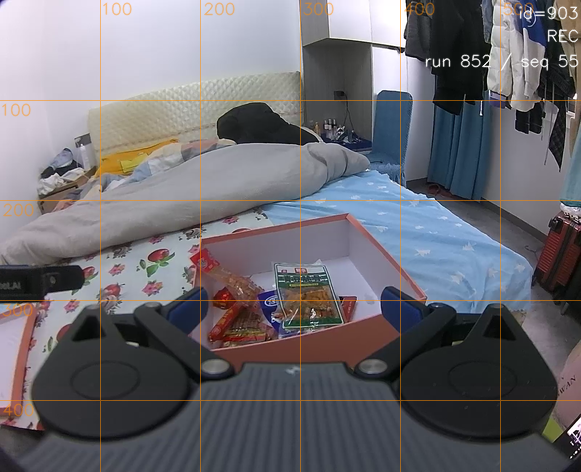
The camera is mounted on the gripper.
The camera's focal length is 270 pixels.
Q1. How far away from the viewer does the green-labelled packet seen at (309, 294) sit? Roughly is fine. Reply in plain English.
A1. The depth is 444 mm.

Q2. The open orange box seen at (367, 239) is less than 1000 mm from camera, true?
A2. Yep

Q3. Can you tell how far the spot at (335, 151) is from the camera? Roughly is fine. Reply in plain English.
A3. I'd estimate 1084 mm.

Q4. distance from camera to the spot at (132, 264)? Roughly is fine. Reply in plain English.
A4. Maybe 664 mm.

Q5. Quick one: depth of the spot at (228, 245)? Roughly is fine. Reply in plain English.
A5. Close to 568 mm.

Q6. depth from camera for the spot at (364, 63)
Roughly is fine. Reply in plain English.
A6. Maybe 1818 mm.

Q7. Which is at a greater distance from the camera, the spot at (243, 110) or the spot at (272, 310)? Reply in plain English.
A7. The spot at (243, 110) lies farther out.

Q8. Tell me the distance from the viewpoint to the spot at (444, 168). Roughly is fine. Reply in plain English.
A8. That's 2274 mm.

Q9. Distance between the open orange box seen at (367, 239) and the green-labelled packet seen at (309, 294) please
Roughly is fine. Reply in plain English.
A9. Roughly 170 mm in a straight line.

